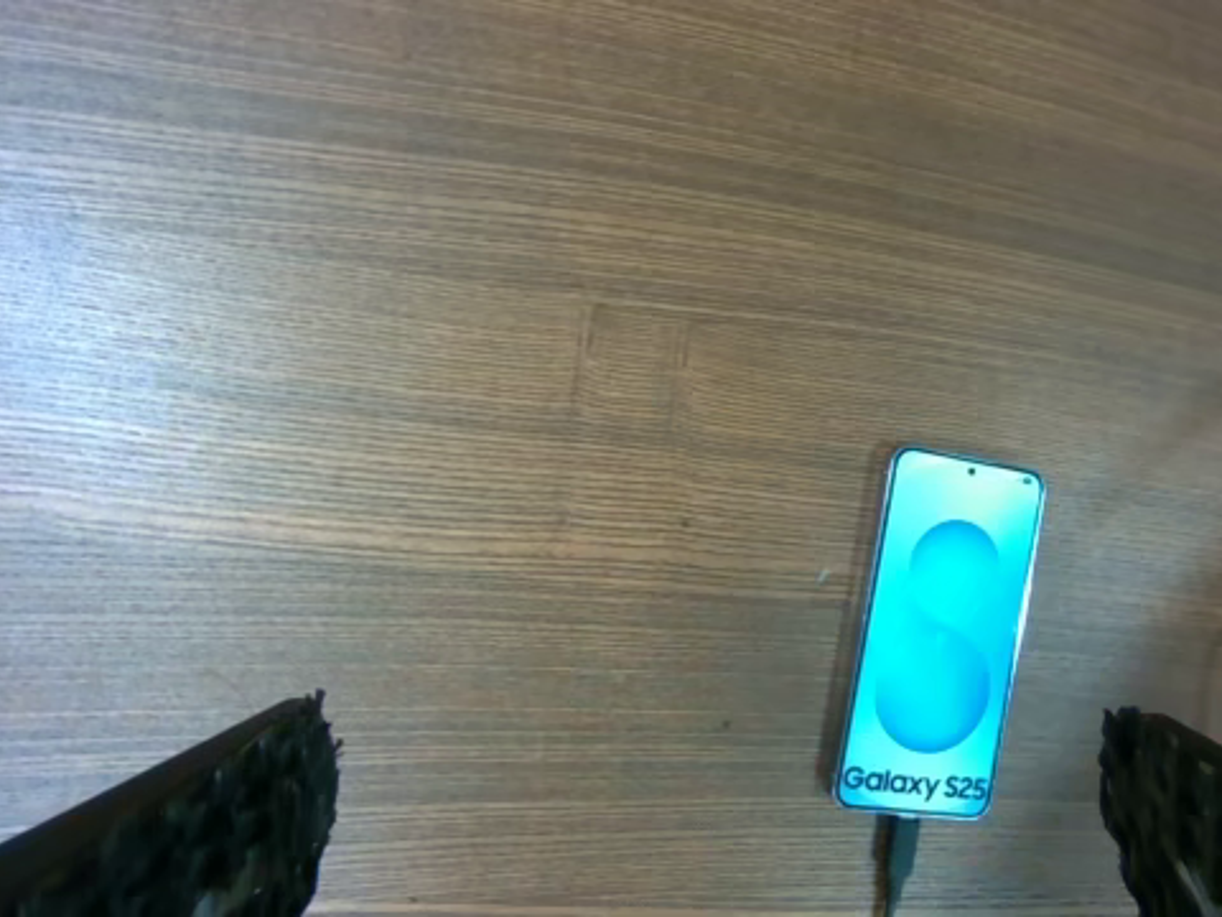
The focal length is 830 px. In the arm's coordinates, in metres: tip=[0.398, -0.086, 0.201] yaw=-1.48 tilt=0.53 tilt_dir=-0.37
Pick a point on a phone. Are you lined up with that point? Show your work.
Phone: pixel (950, 574)
Where the gripper would land: (582, 560)
Error right in the picture ≈ 0.147 m
Error up in the picture ≈ -0.008 m
Picture right, in the arm's axes = (cos(yaw), sin(yaw)) = (cos(-1.48), sin(-1.48)) = (0.091, -0.996)
Picture up, in the arm's axes = (-sin(yaw), cos(yaw)) = (0.996, 0.091)
Move = error right * picture right + error up * picture up = 0.147 * (0.091, -0.996) + (-0.008) * (0.996, 0.091) = (0.005, -0.147) m
Target = tip + move = (0.398, -0.086) + (0.005, -0.147) = (0.403, -0.233) m
Length of the move = sqrt(0.005^2 + (-0.147)^2) = 0.147 m
Lined up (within 0.02 m)? 0.147 >= 0.02, so no
